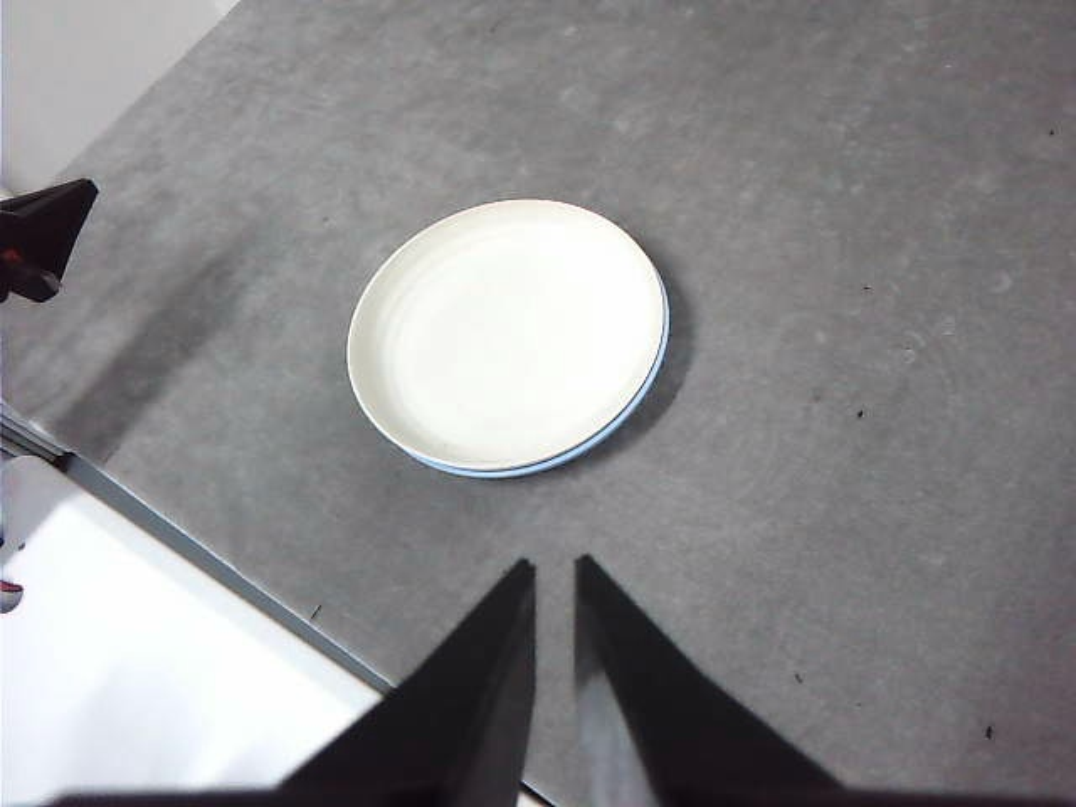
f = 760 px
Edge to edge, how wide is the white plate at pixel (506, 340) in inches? 7.7
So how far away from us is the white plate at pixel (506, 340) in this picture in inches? 19.5
